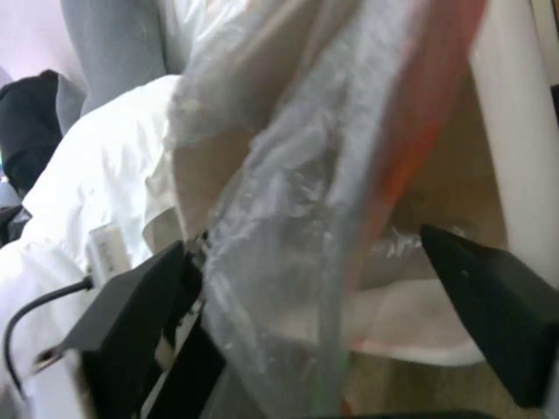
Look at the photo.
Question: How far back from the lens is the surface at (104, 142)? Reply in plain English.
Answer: From the viewpoint of this photo, the surface at (104, 142) is 14.4 inches away.

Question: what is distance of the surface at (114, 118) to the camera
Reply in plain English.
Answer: The depth of the surface at (114, 118) is 15.2 inches.

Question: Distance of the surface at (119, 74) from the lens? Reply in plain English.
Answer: Relative to the camera, the surface at (119, 74) sits at a depth of 22.1 inches.

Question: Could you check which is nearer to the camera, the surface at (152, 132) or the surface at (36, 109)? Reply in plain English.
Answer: From the camera's viewpoint, the closer of the surface at (152, 132) and the surface at (36, 109) is the surface at (152, 132).

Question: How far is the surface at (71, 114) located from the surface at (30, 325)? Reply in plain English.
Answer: The distance of the surface at (71, 114) from the surface at (30, 325) is about 41.9 inches.

